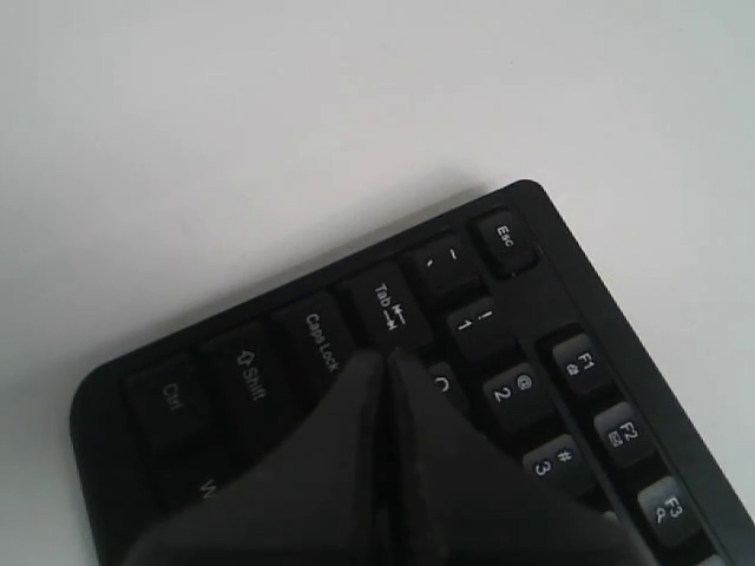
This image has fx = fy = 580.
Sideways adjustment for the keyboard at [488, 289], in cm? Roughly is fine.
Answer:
Approximately 3 centimetres to the right.
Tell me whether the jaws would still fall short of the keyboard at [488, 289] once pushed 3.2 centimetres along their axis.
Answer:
Yes
